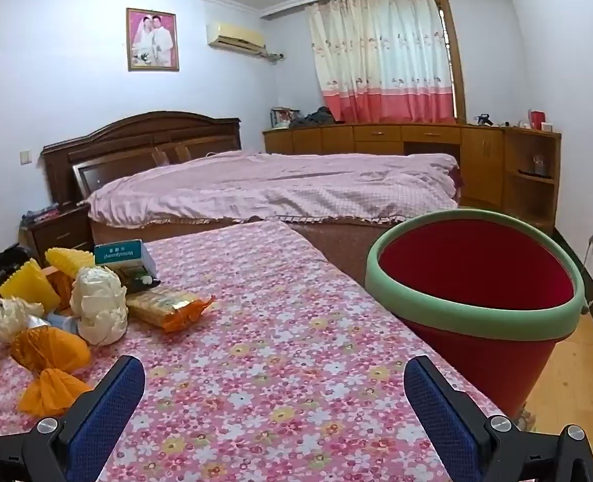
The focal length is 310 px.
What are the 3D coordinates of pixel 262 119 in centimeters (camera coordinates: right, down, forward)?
(-40.2, -152.4, 365.5)

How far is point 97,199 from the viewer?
1.643 metres

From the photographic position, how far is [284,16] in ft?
10.888

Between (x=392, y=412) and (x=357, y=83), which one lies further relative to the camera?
(x=357, y=83)

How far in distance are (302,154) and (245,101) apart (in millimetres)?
928

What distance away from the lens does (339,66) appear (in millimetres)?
3172

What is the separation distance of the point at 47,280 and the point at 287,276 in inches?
10.22

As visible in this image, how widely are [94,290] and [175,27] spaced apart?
3153 mm

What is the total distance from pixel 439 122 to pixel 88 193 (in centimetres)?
330.9

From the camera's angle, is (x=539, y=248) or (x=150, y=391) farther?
(x=539, y=248)

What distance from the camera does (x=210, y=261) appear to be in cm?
36.4

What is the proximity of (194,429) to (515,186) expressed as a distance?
9.066 feet

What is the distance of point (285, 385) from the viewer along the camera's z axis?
0.167 metres

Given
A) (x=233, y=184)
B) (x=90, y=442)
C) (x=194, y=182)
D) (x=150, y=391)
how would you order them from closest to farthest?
(x=90, y=442) → (x=150, y=391) → (x=233, y=184) → (x=194, y=182)

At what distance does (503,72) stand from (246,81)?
2892mm

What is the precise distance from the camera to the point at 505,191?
218.8cm

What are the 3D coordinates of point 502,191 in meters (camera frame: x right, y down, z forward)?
(1.793, -0.471, 2.242)

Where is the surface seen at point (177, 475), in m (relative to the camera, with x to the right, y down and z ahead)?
(-0.055, 0.109, 0.107)

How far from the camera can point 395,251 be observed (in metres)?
0.354

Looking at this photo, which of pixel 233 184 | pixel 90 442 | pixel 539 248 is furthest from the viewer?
pixel 233 184

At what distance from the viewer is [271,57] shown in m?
3.554

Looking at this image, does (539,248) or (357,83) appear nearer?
(539,248)

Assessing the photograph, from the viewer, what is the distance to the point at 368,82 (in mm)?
3088
